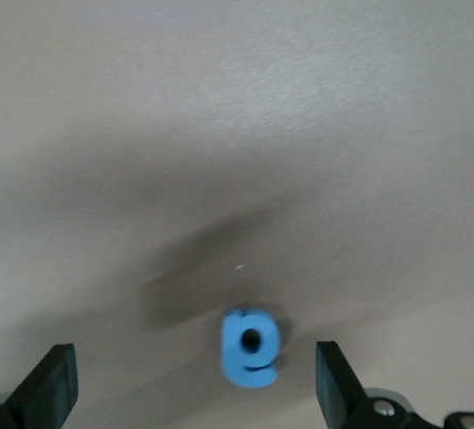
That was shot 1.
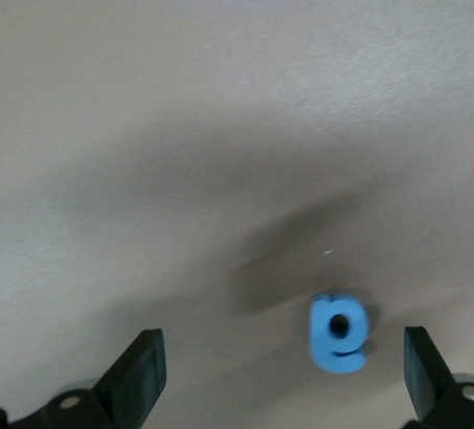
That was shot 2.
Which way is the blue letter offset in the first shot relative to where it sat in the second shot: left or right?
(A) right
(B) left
B
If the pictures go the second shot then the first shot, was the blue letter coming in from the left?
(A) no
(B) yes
A
